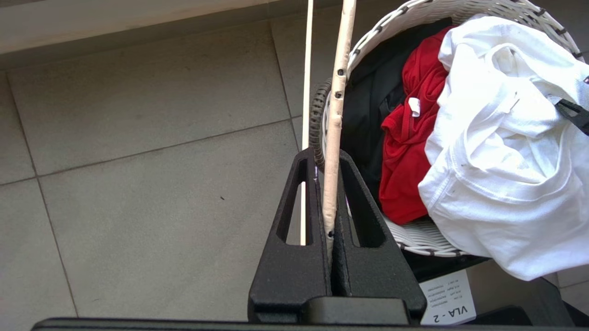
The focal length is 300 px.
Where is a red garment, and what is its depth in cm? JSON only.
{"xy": [407, 129], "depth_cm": 39.3}
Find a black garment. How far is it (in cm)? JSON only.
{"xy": [375, 94], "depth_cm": 41.6}
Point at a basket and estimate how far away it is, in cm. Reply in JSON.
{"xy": [418, 236], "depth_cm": 44.4}
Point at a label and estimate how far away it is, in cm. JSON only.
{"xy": [447, 290], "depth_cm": 50.6}
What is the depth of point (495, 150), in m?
0.315
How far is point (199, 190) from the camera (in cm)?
70.1
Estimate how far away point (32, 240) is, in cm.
67.5
